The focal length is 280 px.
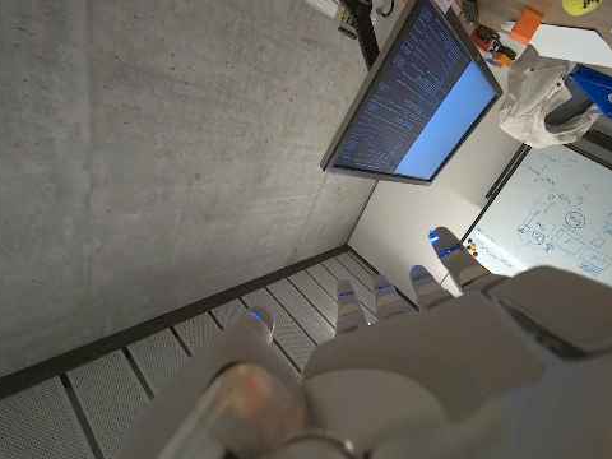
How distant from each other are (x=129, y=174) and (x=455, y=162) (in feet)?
6.577

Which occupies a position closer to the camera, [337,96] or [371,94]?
[371,94]

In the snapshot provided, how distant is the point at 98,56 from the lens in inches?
31.49

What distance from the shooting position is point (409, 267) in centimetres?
238.3

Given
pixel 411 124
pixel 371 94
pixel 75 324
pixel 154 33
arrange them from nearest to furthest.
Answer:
pixel 371 94, pixel 411 124, pixel 154 33, pixel 75 324

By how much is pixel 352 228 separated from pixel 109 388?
80.20 inches

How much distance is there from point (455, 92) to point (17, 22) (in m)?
1.013

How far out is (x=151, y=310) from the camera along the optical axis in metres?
1.427

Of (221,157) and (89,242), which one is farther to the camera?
(221,157)

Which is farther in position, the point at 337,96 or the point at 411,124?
the point at 337,96

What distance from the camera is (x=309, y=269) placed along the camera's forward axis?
7.337ft

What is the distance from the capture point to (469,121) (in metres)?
0.927

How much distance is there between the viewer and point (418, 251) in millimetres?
2308

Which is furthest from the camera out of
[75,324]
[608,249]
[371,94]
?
[608,249]

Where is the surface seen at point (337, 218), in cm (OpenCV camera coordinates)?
(27.2, -8.0, 232.9)

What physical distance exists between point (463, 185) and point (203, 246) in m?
1.807

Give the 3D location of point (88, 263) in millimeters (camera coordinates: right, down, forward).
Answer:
(-745, 112, 1079)

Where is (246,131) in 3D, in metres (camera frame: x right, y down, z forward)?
(-0.238, -0.373, 1.242)

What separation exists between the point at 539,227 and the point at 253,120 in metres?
1.665

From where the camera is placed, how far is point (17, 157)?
802 mm

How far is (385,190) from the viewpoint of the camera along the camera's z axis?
2.455m

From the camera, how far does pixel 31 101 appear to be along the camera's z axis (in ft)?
2.503

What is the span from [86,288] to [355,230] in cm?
205.3
